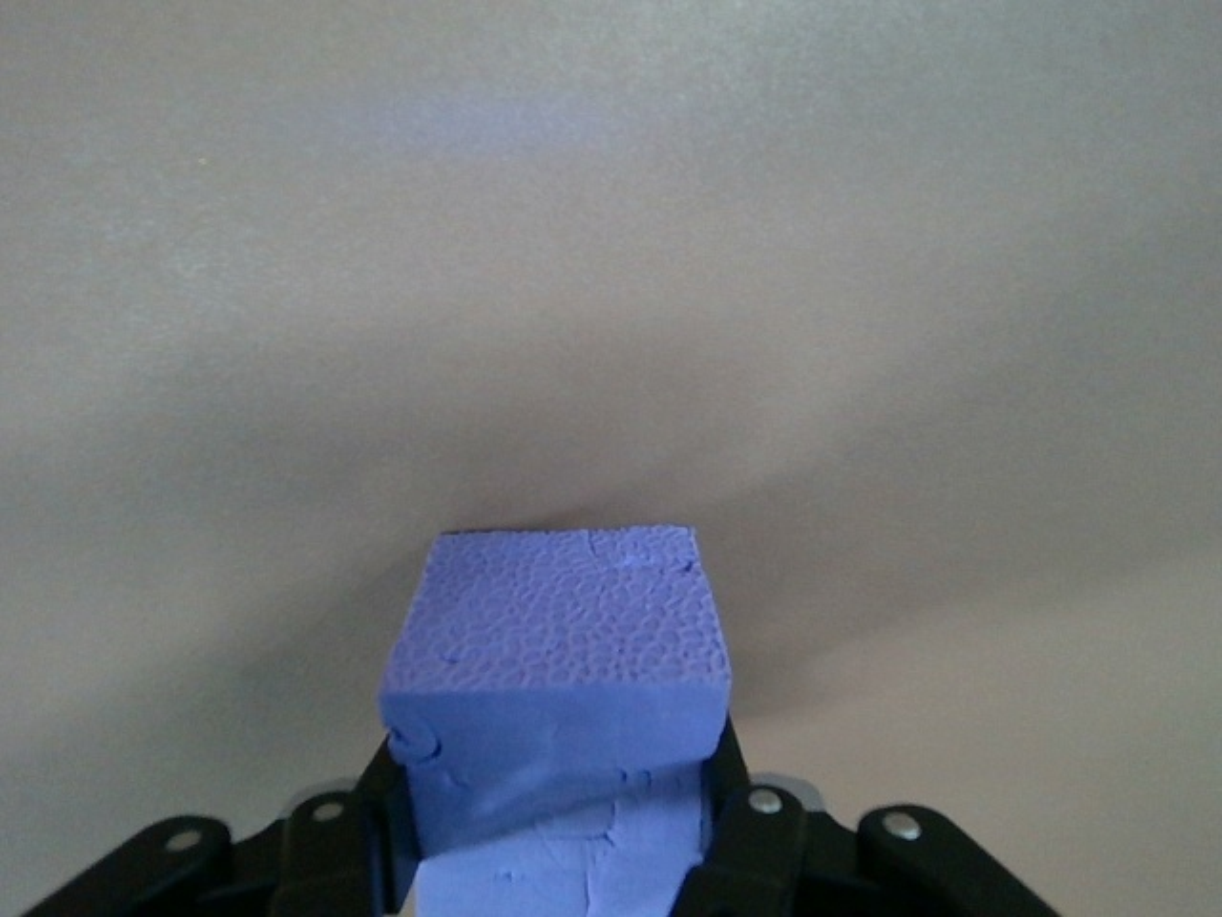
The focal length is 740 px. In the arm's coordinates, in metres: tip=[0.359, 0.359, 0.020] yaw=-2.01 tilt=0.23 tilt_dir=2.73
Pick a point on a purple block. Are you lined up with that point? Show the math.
Purple block: at (554, 669)
Spot straight below the gripper: (567, 730)
Error right in the picture ≈ 0.000 m
Error up in the picture ≈ 0.035 m
Picture right, in the arm's axes = (cos(yaw), sin(yaw)) = (cos(-2.01), sin(-2.01)) = (-0.425, -0.905)
Picture up, in the arm's axes = (-sin(yaw), cos(yaw)) = (0.905, -0.425)
Move = error right · picture right + error up · picture up = 0.000 · (-0.425, -0.905) + 0.035 · (0.905, -0.425) = (0.032, -0.015) m
New position = tip + move = (0.359, 0.359) + (0.032, -0.015) = (0.391, 0.344) m
Distance to move = √(0.032² + (-0.015)²) = 0.035 m
Lined up (within 0.02 m)? 0.035 ≥ 0.02, so no
